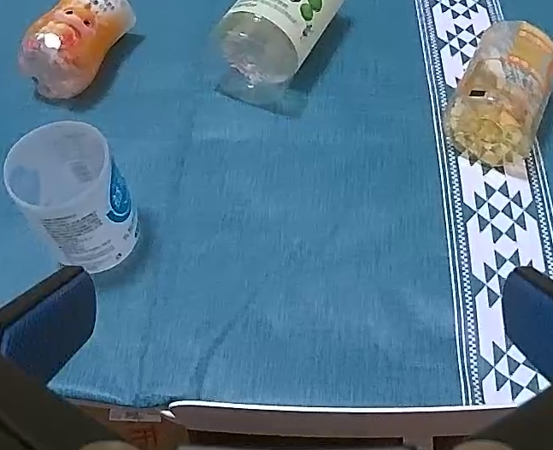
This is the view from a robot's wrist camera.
Estimate depth: the spot at (240,205). In inches, please.
~15.9 inches
Estimate depth: the spot at (108,52). In inches, please.
~19.0 inches
Estimate depth: the spot at (94,232). In inches, please.
~13.6 inches
